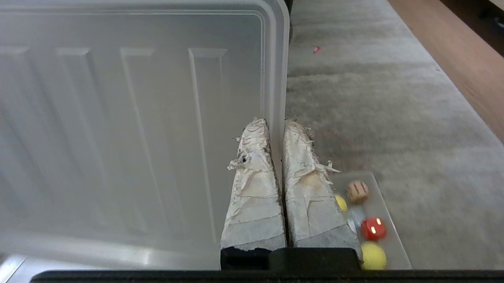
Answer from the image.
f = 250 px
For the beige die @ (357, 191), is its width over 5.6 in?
no
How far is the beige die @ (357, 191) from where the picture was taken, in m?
approx. 0.716 m
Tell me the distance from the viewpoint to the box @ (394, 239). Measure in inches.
approx. 24.8 in
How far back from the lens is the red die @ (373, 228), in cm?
approx. 65.5 cm
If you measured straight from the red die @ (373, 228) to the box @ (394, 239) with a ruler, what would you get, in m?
approx. 0.051 m
